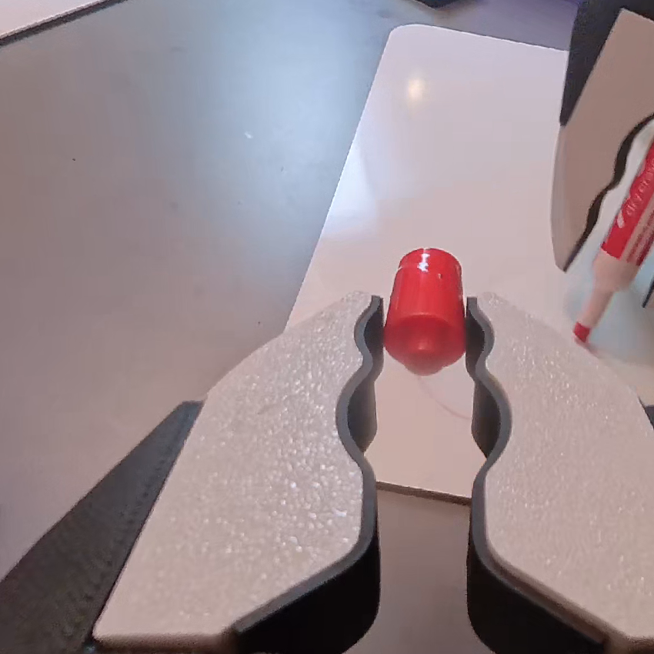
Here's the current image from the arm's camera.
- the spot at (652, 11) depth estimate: 18.4 centimeters
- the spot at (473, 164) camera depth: 31.1 centimeters
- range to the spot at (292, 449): 8.8 centimeters
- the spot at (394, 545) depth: 18.9 centimeters
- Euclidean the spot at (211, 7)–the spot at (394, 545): 35.5 centimeters
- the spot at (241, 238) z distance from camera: 27.5 centimeters
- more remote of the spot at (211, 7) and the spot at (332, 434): The spot at (211, 7)
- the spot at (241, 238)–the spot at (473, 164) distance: 12.5 centimeters
